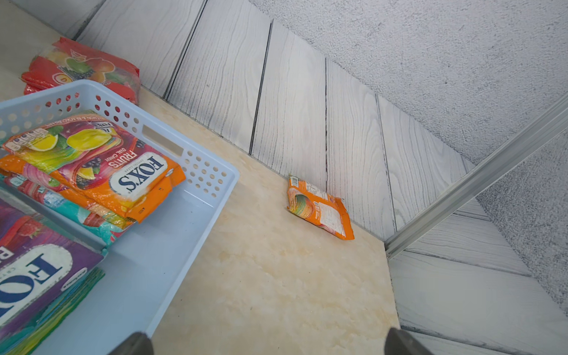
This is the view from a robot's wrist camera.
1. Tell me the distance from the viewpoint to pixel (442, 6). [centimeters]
Roughly 45 cm
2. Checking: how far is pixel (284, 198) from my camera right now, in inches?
Roughly 21 in
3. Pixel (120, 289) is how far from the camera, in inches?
Roughly 10 in
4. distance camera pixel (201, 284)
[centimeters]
Roughly 31 cm
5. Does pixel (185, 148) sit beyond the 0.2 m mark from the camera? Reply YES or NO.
YES
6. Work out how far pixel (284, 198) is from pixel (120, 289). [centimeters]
Roughly 34 cm
